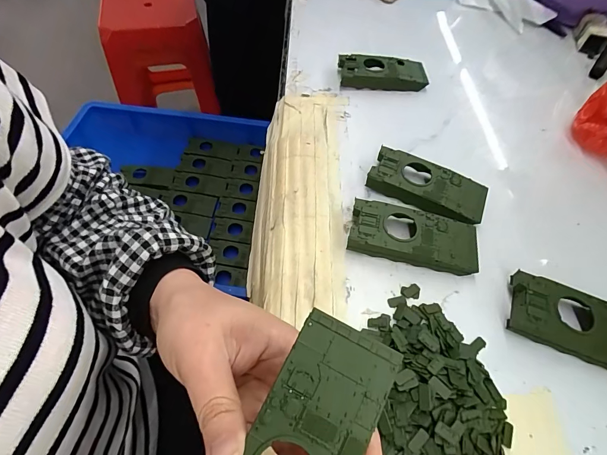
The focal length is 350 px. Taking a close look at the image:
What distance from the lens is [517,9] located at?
0.51 m

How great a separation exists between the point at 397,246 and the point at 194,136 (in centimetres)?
59.1

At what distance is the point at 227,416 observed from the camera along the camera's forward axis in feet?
0.50

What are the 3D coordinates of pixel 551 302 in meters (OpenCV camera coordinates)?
(0.179, 0.054, 0.253)

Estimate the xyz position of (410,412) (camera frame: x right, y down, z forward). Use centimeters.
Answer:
(6.6, 11.5, 21.8)

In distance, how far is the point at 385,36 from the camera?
665mm

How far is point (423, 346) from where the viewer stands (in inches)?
9.44

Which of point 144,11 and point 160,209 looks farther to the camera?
point 144,11

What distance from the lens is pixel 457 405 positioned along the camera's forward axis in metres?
0.22

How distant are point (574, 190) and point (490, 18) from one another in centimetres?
32.2

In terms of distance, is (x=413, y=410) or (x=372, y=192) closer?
(x=413, y=410)

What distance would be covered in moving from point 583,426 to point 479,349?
0.07 m

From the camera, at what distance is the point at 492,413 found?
223 mm

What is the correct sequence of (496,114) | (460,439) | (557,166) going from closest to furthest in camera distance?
(460,439) < (557,166) < (496,114)

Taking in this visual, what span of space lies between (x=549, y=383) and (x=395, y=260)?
132mm

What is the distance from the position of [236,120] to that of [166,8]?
55.8 centimetres

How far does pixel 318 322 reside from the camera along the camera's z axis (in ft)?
0.53

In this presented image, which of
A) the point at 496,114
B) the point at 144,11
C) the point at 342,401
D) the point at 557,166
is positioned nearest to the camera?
the point at 342,401

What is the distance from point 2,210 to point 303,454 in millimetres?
206

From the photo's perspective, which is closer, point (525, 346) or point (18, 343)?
point (18, 343)

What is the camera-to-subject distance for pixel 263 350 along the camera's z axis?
0.596 feet

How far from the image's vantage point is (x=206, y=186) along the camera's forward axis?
2.233 feet

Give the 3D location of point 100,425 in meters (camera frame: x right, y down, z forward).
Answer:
(-0.138, 0.135, 0.238)
